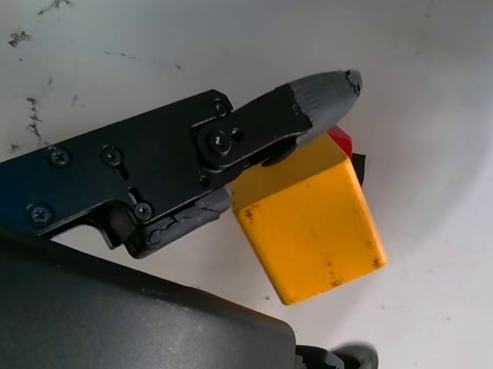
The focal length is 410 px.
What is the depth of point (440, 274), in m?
0.280
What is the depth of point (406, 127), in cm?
23.5
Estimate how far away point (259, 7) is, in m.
0.206
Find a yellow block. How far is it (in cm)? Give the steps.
Position in the image: (302, 211)
Endpoints: (253, 247), (363, 196)
Size in pixels = √((363 - 253)² + (247 - 196)²) = 121 px
Actual size ≈ 4.5 cm
Depth = focal length × actual size / size in pixels = 410 × 4.5 / 121 = 15.2 cm
